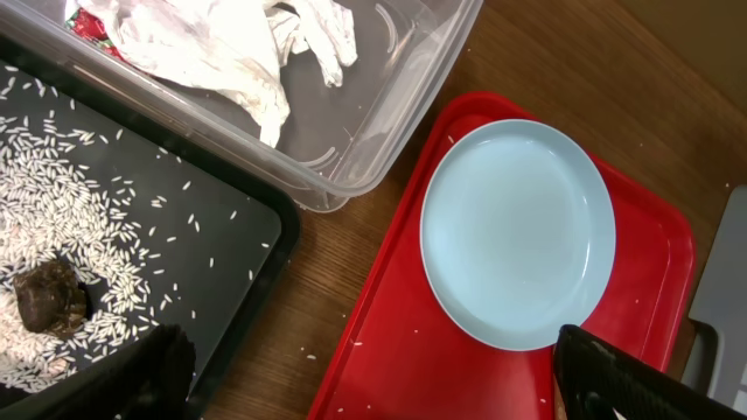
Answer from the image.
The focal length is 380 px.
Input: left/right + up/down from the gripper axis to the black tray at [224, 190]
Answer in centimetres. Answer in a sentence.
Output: The in-plane displacement from the gripper axis to the black tray at [224, 190] amounts to 10.2 centimetres left and 2.9 centimetres down.
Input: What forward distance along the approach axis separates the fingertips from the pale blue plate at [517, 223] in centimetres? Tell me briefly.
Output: About 21.4 centimetres, forward only.
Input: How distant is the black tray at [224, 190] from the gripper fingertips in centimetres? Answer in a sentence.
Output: The gap is 19.8 centimetres.
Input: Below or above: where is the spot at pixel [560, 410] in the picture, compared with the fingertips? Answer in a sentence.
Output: The spot at pixel [560, 410] appears below the fingertips in the picture.
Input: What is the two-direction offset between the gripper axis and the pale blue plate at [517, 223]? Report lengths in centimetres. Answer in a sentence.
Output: The sideways and vertical offset from the gripper's axis to the pale blue plate at [517, 223] is 12.2 centimetres right and 7.8 centimetres down.
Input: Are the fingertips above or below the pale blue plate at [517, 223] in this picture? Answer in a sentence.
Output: The fingertips appear below the pale blue plate at [517, 223] in the picture.
